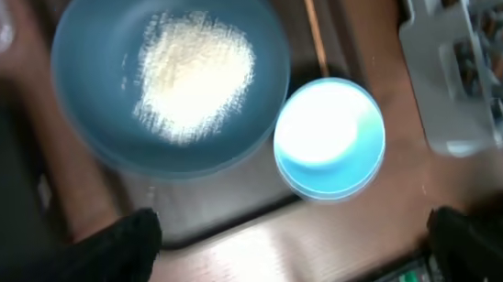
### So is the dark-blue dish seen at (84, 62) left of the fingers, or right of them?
Left for the dark-blue dish.

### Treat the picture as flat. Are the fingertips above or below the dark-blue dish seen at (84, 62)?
The fingertips appear below the dark-blue dish seen at (84, 62) in the picture.

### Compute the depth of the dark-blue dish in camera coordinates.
Around 27.4 cm.

